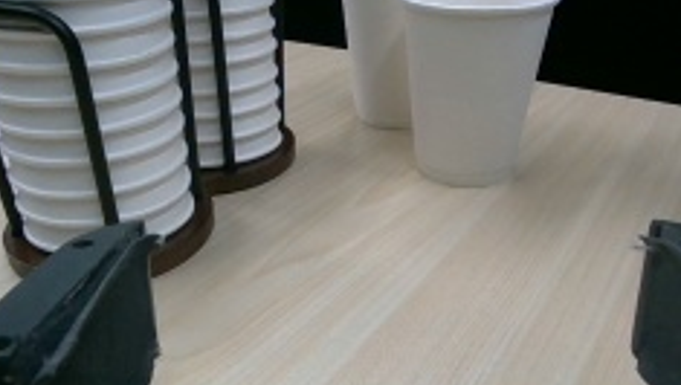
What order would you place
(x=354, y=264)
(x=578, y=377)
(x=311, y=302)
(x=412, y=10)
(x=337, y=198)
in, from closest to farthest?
(x=578, y=377)
(x=311, y=302)
(x=354, y=264)
(x=412, y=10)
(x=337, y=198)

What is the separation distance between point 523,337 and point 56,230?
0.709 feet

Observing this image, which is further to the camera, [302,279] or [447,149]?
[447,149]

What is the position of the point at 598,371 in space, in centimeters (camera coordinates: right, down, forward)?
(10.2, 7.1, 24.4)

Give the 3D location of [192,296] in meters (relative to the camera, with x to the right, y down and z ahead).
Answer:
(-0.069, 0.048, 0.291)

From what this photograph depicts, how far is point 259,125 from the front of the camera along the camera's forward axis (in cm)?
38.6

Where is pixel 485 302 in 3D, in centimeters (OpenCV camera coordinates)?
(6.6, 5.0, 28.4)

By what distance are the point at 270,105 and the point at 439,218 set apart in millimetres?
127

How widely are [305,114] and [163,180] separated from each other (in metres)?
0.206

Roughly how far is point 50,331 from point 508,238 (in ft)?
0.947

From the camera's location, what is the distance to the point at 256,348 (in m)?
0.259

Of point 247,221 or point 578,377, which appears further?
point 247,221

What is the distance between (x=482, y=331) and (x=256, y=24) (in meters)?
0.212

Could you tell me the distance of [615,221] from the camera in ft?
1.135

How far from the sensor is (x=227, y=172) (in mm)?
377

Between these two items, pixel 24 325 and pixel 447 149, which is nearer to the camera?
pixel 24 325

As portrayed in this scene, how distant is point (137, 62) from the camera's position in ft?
0.891

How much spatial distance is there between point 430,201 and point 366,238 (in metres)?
0.056

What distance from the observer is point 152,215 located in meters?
0.301

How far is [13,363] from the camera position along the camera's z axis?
0.062m

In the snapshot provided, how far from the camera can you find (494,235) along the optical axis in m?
0.334

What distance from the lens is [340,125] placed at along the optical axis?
47.1 cm

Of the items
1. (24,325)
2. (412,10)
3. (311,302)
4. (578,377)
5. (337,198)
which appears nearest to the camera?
(24,325)
